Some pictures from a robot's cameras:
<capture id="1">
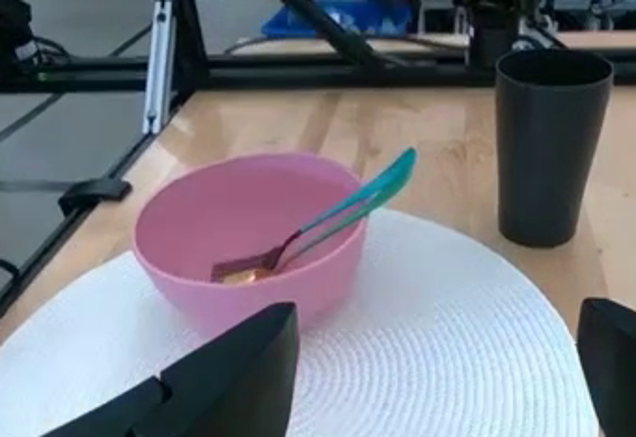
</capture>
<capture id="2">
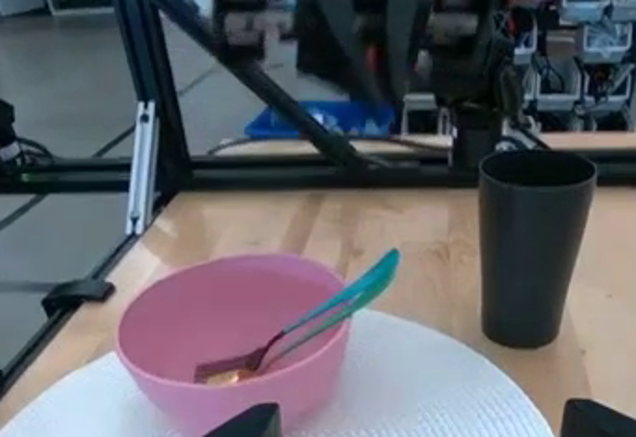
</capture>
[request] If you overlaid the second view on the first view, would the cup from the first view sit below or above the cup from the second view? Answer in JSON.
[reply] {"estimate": "above"}
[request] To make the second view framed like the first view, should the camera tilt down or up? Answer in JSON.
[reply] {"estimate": "down"}
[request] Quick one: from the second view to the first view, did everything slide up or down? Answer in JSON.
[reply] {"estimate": "up"}
